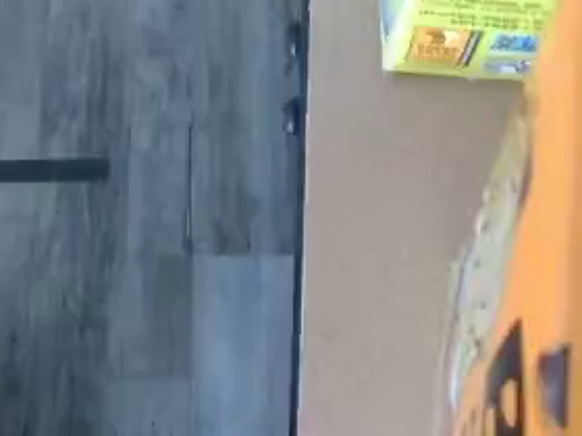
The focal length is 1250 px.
### Is the spot at 346,399 farther from the camera than the spot at 281,372? True or false?
false

### Give the depth of the spot at 443,183 relative to the camera.
Looking through the camera, the spot at 443,183 is about 278 millimetres away.

### Taking the spot at 512,329 as the reference, how far behind it is the spot at 237,223 in depth?
The depth of the spot at 237,223 minus the depth of the spot at 512,329 comes out to 879 millimetres.

### Work out how far the spot at 310,127 is from the camera's viewpoint.
The distance between the camera and the spot at 310,127 comes out to 284 millimetres.

